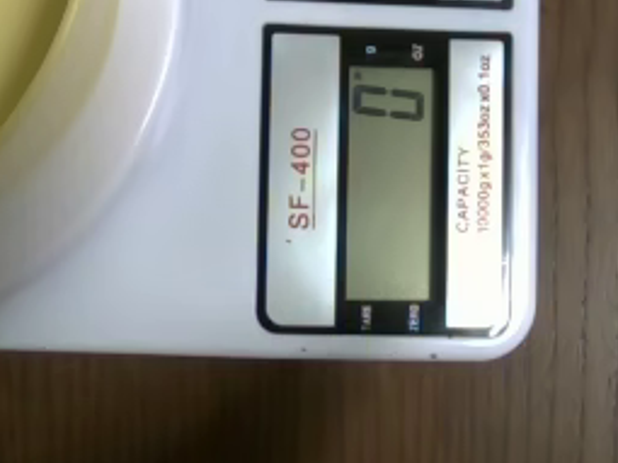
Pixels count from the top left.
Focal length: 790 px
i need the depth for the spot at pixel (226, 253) ~174 millimetres
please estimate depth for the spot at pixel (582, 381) ~185 millimetres
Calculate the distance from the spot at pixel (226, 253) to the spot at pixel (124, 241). ~23 millimetres
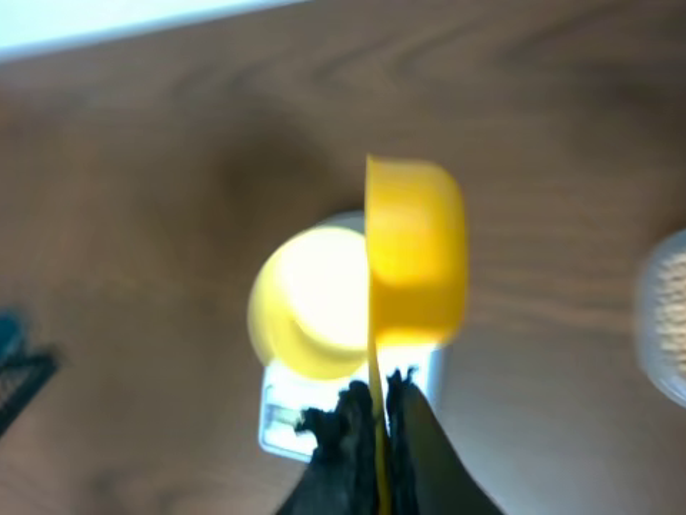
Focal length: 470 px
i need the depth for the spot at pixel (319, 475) ~65 millimetres
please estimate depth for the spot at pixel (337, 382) ~361 millimetres
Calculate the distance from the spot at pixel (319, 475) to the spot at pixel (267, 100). ~505 millimetres
